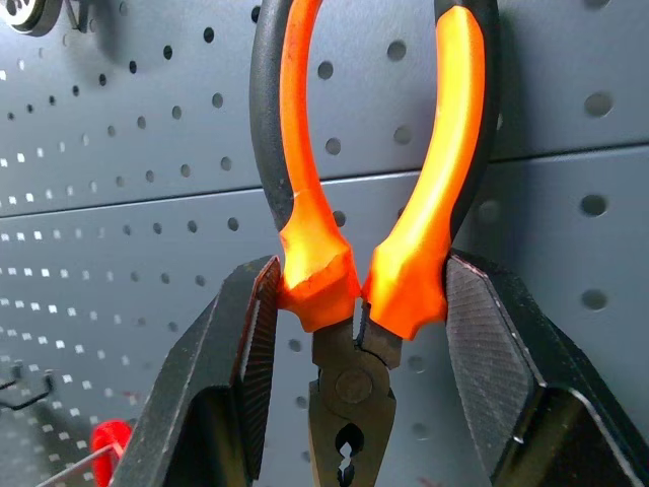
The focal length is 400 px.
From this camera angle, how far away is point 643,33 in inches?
3.83

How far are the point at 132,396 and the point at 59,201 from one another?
0.423ft

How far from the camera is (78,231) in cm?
24.2

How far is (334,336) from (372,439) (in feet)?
0.09

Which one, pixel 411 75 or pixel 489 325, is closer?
pixel 489 325

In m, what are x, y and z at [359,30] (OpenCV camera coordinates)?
(0.014, -0.070, 0.131)

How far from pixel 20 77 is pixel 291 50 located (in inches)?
9.76

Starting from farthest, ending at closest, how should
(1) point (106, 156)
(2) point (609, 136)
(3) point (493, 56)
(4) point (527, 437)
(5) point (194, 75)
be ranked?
(1) point (106, 156), (5) point (194, 75), (2) point (609, 136), (3) point (493, 56), (4) point (527, 437)

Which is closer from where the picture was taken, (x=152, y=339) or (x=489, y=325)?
(x=489, y=325)

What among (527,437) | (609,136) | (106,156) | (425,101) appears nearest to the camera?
(527,437)

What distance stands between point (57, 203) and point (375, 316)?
0.791 ft

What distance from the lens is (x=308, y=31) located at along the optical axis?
0.08 metres

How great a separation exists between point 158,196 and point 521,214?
0.534ft

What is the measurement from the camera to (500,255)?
12.5cm

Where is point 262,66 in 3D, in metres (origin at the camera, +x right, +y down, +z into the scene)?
(-0.011, -0.036, 0.080)

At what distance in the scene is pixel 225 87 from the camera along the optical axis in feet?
0.54

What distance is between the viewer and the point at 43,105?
23.6cm

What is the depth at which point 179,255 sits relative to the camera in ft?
0.65

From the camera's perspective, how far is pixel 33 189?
0.26 m

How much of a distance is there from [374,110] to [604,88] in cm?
6.4

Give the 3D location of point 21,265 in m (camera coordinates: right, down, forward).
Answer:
(-0.216, 0.016, 0.289)

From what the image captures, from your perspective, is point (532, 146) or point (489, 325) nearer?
point (489, 325)

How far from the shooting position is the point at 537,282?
12.1 centimetres
